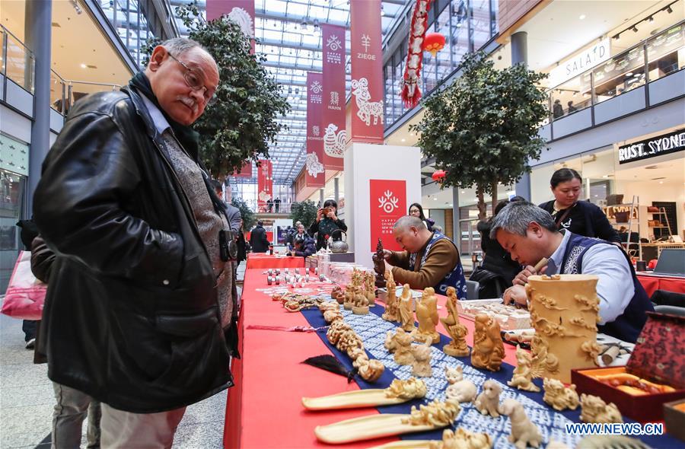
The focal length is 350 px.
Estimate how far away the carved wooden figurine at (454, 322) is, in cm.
119.4
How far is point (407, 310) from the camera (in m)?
1.449
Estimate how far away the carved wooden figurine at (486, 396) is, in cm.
78.2
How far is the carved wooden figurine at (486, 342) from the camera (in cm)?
105.1
